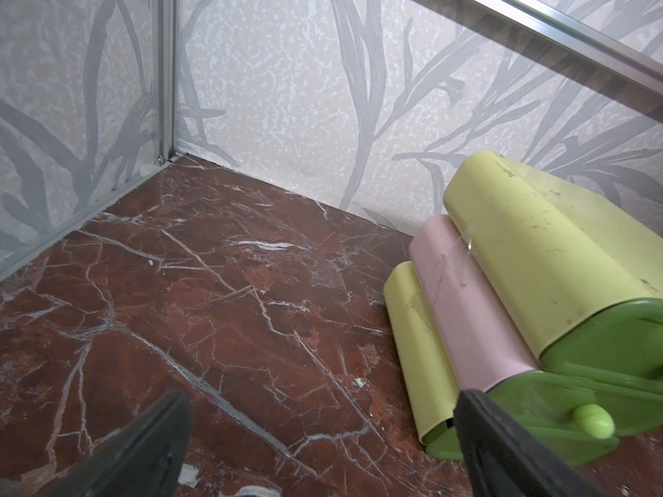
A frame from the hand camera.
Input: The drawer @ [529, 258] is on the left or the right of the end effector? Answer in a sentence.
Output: It's right for the drawer @ [529, 258].
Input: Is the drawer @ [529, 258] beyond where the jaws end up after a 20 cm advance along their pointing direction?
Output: no
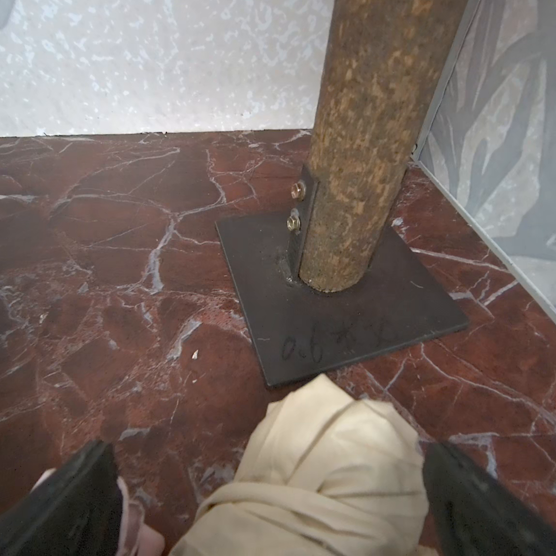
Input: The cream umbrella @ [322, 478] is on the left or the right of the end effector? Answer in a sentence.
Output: It's right for the cream umbrella @ [322, 478].
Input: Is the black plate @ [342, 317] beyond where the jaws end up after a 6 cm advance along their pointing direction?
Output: yes
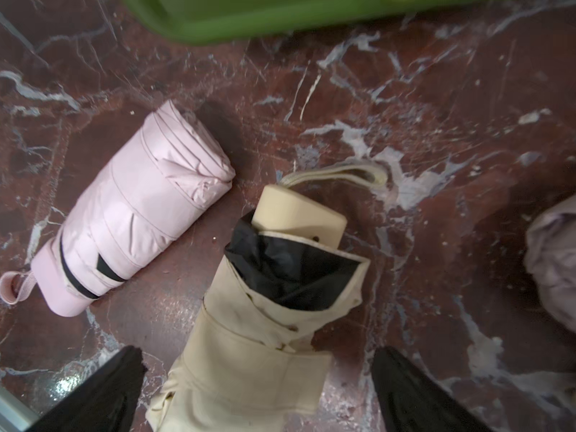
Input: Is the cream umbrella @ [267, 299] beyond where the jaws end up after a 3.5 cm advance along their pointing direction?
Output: no
